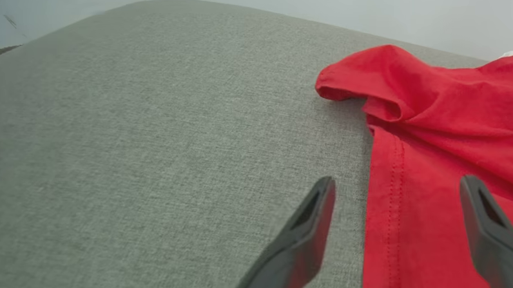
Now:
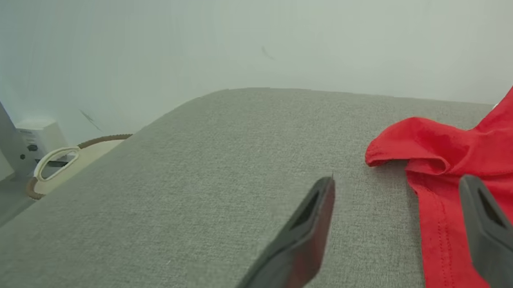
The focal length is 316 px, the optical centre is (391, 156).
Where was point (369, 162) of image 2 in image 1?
[318, 89]
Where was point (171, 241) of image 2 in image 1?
[49, 164]
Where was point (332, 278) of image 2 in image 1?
[253, 228]
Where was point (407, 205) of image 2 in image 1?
[361, 151]
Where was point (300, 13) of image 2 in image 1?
out of view
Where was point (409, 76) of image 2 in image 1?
[387, 16]
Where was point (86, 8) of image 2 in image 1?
out of view
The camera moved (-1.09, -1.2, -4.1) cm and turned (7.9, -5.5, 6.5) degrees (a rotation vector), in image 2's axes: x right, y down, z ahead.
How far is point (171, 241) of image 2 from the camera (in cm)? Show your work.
In image 1: (49, 164)
Lens distortion: too large to triangulate
Depth ≈ 20.5 cm
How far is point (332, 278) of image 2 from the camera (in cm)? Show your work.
In image 1: (253, 228)
Lens distortion: small
Corrected for the turn = (253, 228) rotated by (-7.9, 5.5, -6.5) degrees = (294, 286)
Disparity in x = 294 - 332 = -38 px
Pixels from centre = 294 - 391 = -97 px
Depth = (focal length × move right - pixels from centre × move ahead) / disparity = (316 × (-1.09) - (-97) × (-4.1)) / (-38) = (-344.44 - 397.7) / (-38) = -742.14 / (-38) = 19.5 cm
